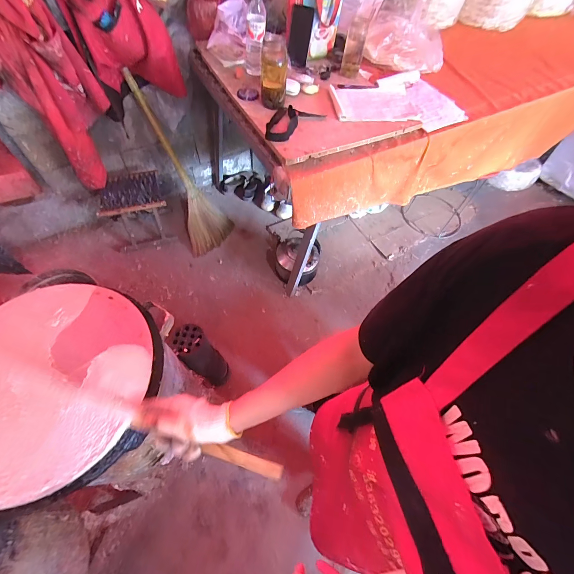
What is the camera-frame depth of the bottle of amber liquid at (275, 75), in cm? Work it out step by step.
Edges: (275, 34), (273, 109)
Physical span parallel to the image plane ≈ 23.2 cm
Span in the image = √((275 − 273)² + (109 − 34)²) = 75 px
Focal length ≈ 290 px
Depth = focal length × physical span / span in the image = 290 × 23.2 / 75 = 89.7 cm
